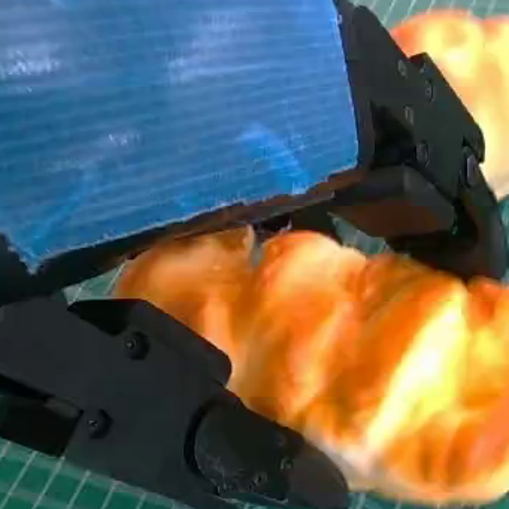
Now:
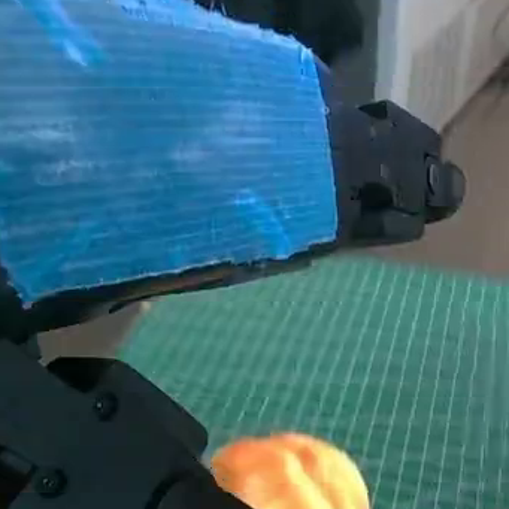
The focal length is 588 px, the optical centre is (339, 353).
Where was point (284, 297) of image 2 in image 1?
out of view
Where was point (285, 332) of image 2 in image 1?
out of view
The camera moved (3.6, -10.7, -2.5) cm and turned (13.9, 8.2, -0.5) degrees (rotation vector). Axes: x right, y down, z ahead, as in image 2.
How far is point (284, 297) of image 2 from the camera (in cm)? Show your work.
Match in image 1: out of view, so can't triangulate
Depth by eye: about 38.7 cm
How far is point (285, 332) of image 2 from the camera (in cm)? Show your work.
Match in image 1: out of view, so can't triangulate
Depth by eye: about 36.4 cm
